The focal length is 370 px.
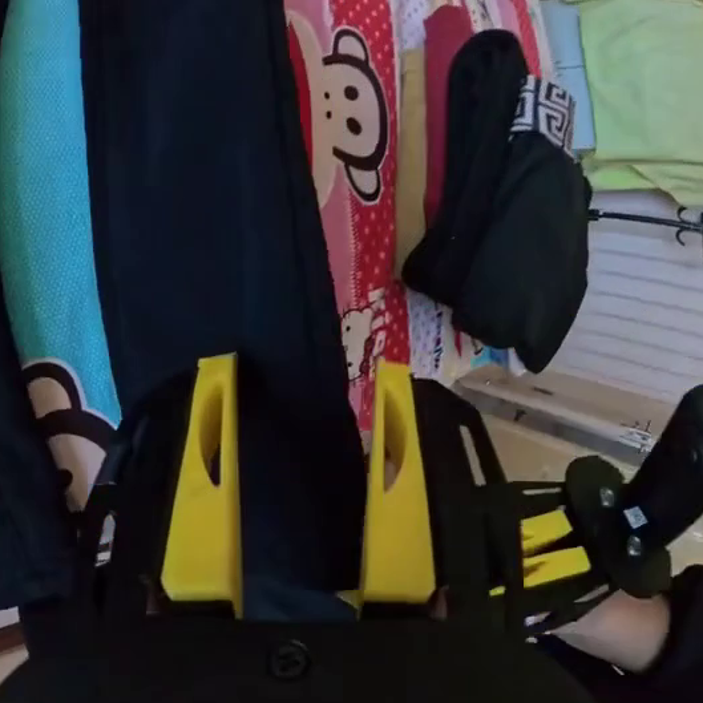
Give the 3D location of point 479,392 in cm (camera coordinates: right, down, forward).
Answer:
(60.1, 18.8, 170.4)

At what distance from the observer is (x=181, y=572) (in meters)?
0.058

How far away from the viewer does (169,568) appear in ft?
0.191

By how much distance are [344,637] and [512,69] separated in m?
0.479

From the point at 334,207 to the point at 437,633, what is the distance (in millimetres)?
334

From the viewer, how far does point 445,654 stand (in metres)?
0.045

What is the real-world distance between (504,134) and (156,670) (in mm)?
455

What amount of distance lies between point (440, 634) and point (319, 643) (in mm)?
19

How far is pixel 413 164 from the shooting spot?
40.0cm

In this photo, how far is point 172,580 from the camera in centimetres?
5.6

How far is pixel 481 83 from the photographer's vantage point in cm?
33.8

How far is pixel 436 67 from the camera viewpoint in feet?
1.213

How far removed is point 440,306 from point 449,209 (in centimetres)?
16.8

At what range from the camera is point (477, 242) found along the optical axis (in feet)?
1.263

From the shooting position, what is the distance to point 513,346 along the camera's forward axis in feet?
1.488

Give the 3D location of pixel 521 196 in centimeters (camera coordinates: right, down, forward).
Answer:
(18.4, -16.5, 36.2)

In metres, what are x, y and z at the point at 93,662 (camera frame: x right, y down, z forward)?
(-0.038, 0.048, 0.036)
